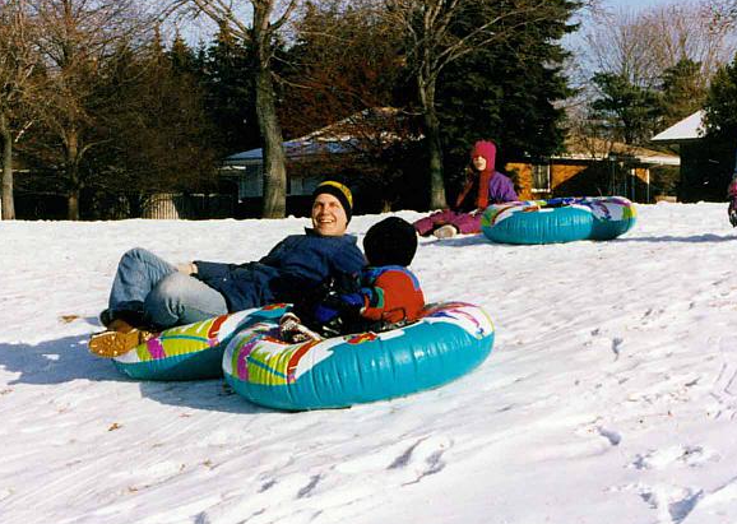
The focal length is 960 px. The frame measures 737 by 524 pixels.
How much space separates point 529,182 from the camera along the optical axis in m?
34.5

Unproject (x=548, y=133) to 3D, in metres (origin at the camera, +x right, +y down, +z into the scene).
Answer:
(5.87, -4.19, 31.29)

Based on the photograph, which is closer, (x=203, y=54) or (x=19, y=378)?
(x=19, y=378)

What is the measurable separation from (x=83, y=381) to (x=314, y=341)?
2.06 meters

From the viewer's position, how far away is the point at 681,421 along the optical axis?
3.93 m

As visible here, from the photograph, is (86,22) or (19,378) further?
(86,22)

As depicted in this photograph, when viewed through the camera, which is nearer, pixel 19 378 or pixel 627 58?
pixel 19 378

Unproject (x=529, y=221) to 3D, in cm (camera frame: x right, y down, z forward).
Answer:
(186, -47, 1108)

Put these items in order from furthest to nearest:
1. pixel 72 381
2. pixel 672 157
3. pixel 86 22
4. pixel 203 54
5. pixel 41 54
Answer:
1. pixel 203 54
2. pixel 672 157
3. pixel 41 54
4. pixel 86 22
5. pixel 72 381

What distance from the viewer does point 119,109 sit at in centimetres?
3610

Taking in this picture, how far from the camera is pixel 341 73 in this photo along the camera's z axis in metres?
31.3

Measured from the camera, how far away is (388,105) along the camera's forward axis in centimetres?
3085

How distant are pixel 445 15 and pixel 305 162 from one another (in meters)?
9.45

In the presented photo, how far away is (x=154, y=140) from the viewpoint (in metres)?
37.5

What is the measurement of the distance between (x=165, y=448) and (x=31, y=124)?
29.1m

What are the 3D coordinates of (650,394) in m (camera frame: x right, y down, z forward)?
(1.29, 0.61, 4.36)

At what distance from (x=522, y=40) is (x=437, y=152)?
408 cm

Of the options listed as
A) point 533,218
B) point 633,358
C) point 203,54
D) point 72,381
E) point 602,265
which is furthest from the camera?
point 203,54

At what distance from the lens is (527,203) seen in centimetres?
1179

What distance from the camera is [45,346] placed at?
7465 millimetres

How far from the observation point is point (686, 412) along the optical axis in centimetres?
404

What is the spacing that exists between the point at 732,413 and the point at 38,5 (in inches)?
1054

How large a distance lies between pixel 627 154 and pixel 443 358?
3765 cm
